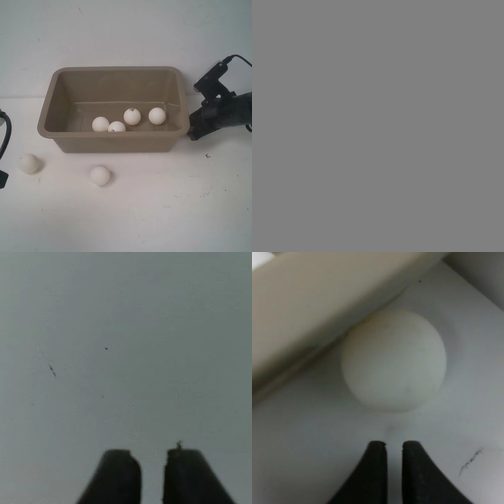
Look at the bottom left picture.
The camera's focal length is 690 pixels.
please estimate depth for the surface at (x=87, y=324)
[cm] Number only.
28.7
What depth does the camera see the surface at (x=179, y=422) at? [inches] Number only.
11.3
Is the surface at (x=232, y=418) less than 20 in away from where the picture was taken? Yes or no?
yes
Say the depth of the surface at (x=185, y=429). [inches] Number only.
11.3
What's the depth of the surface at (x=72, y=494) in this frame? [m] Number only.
0.276
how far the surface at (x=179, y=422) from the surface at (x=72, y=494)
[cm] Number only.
5.2
